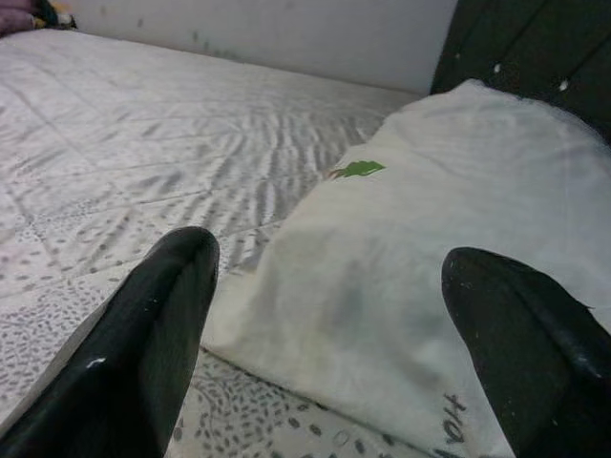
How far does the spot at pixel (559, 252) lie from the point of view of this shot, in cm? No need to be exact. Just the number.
25
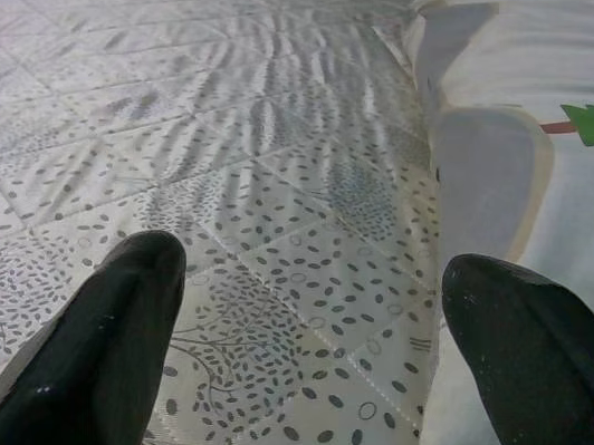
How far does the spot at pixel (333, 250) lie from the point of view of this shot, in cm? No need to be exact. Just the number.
33
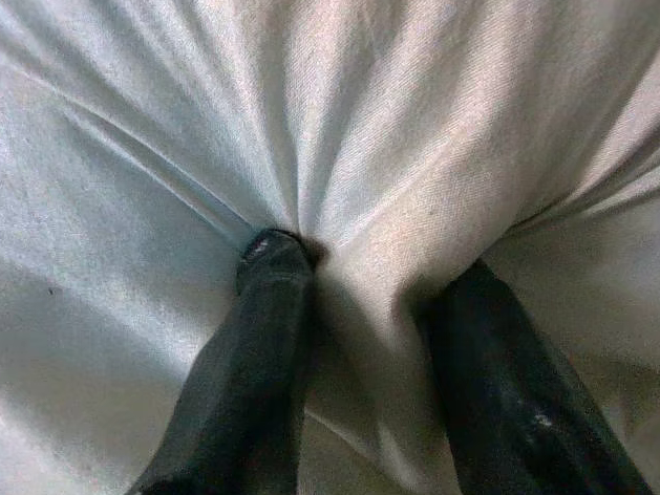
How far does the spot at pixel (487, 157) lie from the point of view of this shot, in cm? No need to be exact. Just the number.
6
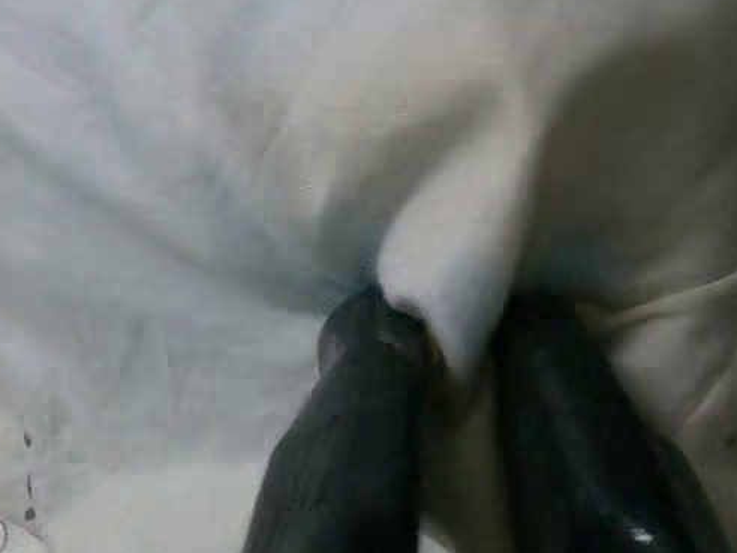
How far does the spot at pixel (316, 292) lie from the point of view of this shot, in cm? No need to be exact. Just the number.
9
